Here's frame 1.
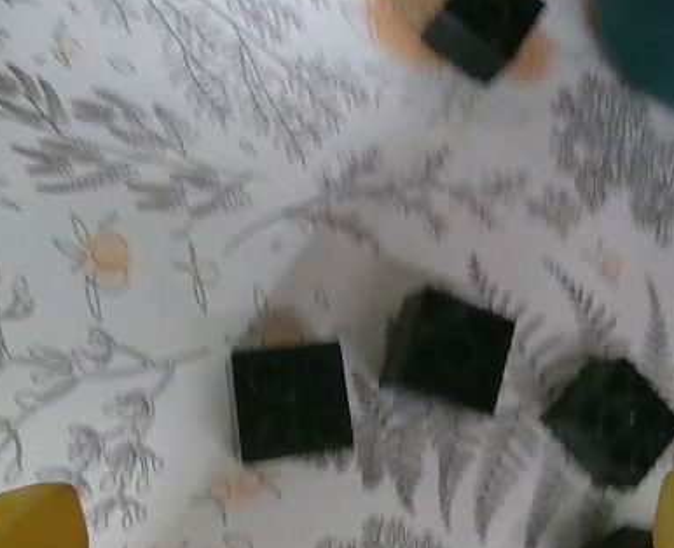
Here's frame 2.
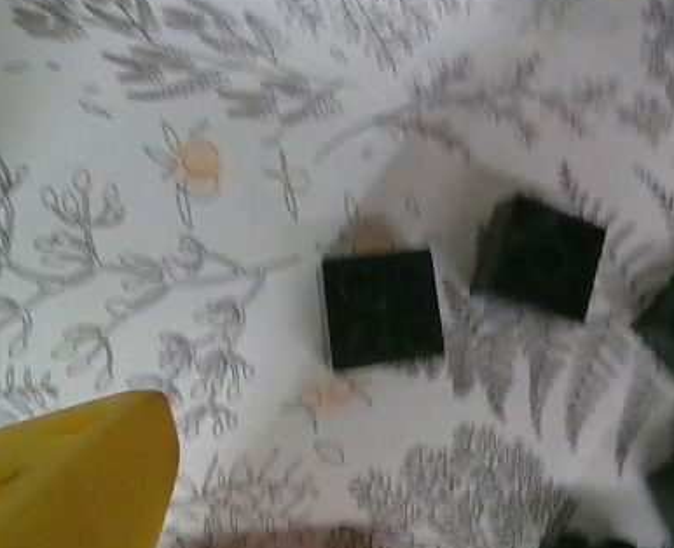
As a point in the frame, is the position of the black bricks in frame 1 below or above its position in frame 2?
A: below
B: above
A

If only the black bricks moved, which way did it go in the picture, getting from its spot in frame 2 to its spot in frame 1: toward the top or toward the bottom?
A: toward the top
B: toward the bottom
B

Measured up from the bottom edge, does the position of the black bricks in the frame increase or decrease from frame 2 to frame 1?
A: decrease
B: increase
A

